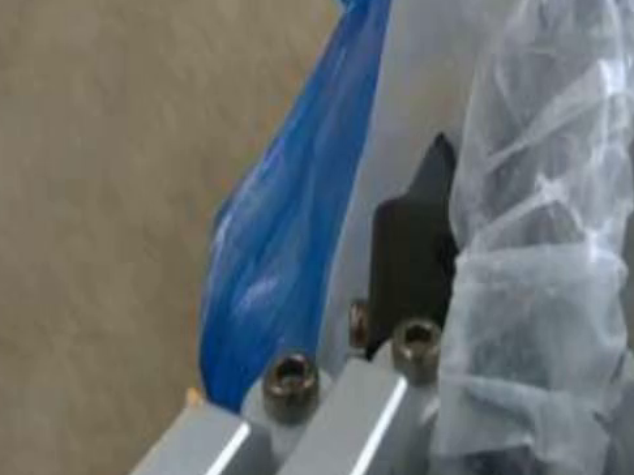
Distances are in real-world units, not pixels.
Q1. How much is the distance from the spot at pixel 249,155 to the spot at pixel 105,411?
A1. roughly 14.2 cm

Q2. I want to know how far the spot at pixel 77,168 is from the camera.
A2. 39.1 cm.

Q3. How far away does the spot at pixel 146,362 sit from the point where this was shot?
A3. 38.2 cm or so.

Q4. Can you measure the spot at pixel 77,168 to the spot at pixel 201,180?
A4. Around 7.0 cm.

